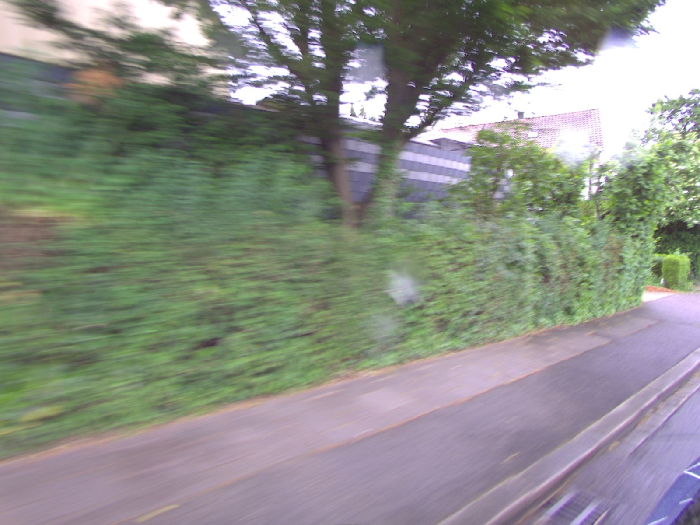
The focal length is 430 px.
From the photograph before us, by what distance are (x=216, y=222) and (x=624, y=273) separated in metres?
10.1

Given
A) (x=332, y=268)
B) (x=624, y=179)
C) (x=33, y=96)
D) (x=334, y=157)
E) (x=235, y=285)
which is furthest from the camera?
(x=624, y=179)

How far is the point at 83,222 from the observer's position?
299cm

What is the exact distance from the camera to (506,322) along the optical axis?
6.78 meters

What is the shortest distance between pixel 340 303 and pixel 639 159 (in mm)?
8447

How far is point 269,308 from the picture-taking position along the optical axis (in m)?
3.92

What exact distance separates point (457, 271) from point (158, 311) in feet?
12.3

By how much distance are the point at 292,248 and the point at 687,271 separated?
18095 millimetres

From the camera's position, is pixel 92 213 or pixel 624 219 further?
pixel 624 219

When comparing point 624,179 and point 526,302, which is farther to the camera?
point 624,179

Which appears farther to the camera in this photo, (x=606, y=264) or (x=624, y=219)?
(x=624, y=219)

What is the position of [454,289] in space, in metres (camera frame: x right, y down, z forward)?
(1.39, 0.35, 5.79)

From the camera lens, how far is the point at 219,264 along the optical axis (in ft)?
11.9

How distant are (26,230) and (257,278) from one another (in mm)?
1714

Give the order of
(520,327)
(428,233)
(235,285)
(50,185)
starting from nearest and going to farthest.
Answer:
(50,185) → (235,285) → (428,233) → (520,327)

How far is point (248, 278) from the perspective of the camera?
3.96 m

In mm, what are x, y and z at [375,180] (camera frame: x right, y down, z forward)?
(366, -1160, 6344)

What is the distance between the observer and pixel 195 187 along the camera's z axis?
4174 mm

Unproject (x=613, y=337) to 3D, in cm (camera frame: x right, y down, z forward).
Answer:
(431, 119, 713)

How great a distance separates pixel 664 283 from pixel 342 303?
1712 centimetres

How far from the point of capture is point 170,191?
367 cm

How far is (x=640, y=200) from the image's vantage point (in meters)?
9.89

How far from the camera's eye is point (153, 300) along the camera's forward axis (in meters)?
3.27
